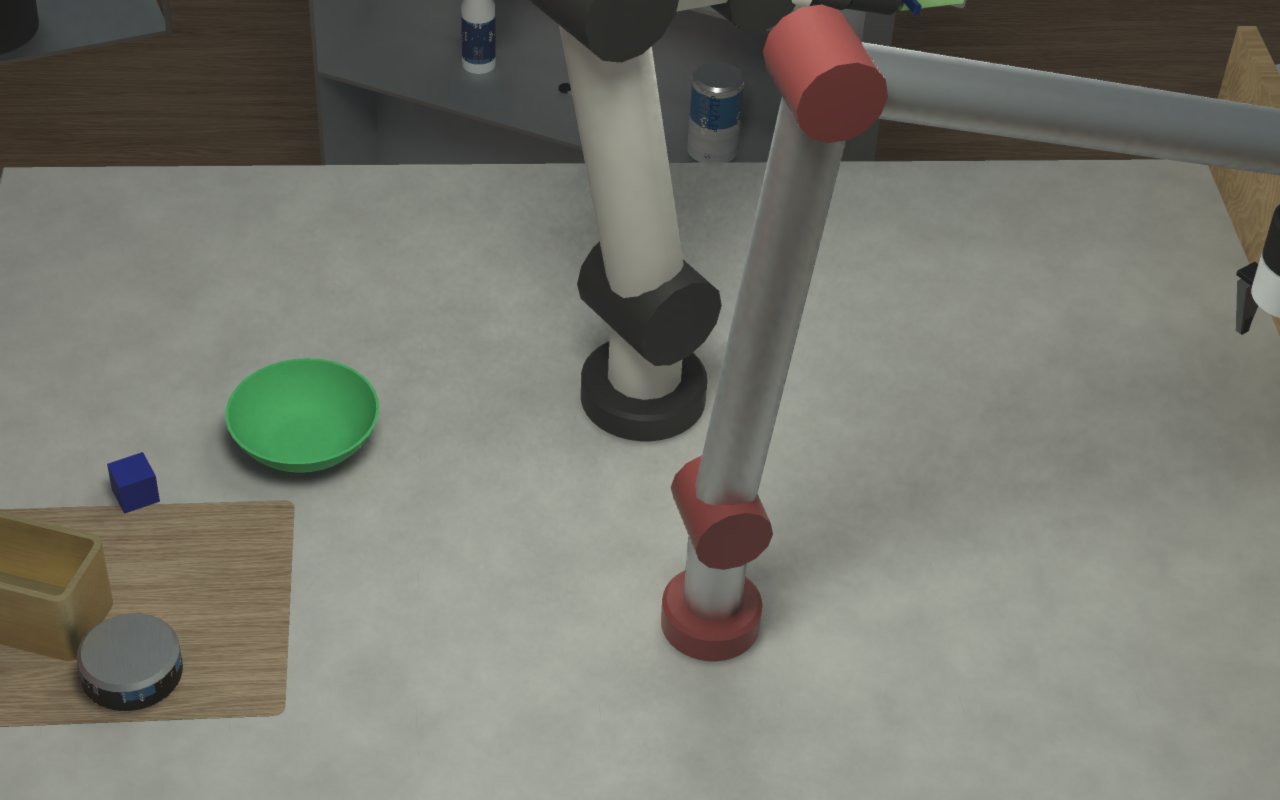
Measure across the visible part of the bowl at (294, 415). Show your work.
Actual span ≈ 14.1 cm
Edge pixels: (226, 423), (378, 407)
Span in pixels = √((378 - 226)² + (423 - 407)²) = 153 px
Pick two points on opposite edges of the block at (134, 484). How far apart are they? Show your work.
Actual span ≈ 4.7 cm
Edge pixels: (125, 458), (142, 507)
Span in pixels = √((142 - 125)² + (507 - 458)²) = 52 px
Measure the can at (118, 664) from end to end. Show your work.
Actual span ≈ 8.3 cm
Edge pixels: (79, 672), (180, 652)
Span in pixels = √((180 - 79)² + (672 - 652)²) = 103 px
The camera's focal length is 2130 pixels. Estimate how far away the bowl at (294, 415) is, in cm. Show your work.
Distance = focal length · actual span / span in pixels = 2130 · 14.1 / 153 = 196.3 cm
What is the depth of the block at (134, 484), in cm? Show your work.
Distance = focal length · actual span / span in pixels = 2130 · 4.7 / 52 = 192.5 cm
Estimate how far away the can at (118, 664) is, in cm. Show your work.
Distance = focal length · actual span / span in pixels = 2130 · 8.3 / 103 = 171.6 cm
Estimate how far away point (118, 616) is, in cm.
181.6
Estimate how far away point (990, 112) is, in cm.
152.6
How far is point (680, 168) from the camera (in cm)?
235.9
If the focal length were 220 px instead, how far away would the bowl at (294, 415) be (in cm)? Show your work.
Distance = focal length · actual span / span in pixels = 220 · 14.1 / 153 = 20.3 cm
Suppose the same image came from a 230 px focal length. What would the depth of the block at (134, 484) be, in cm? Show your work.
Distance = focal length · actual span / span in pixels = 230 · 4.7 / 52 = 20.8 cm
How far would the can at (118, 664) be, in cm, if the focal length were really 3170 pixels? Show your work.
Distance = focal length · actual span / span in pixels = 3170 · 8.3 / 103 = 255.4 cm
